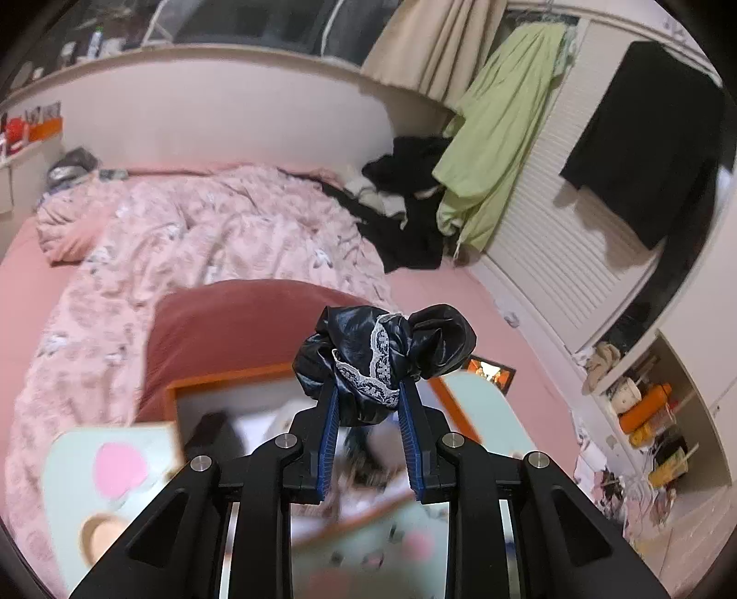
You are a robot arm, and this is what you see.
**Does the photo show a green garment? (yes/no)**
yes

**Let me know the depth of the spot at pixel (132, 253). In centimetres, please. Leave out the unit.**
42.5

